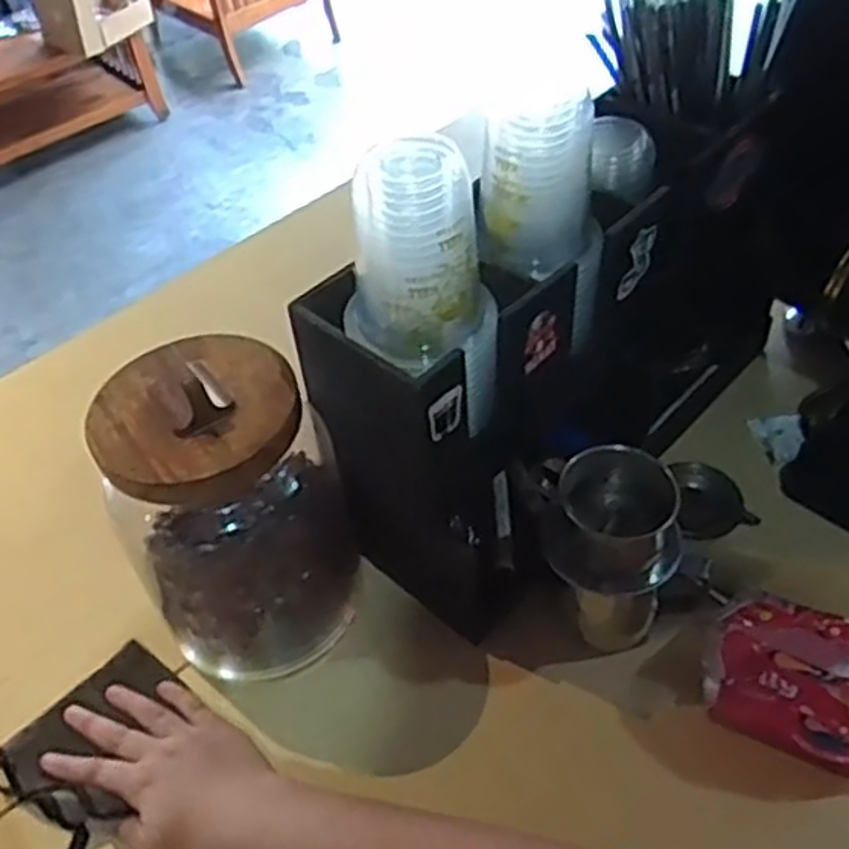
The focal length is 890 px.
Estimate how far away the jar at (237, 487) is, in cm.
59.5
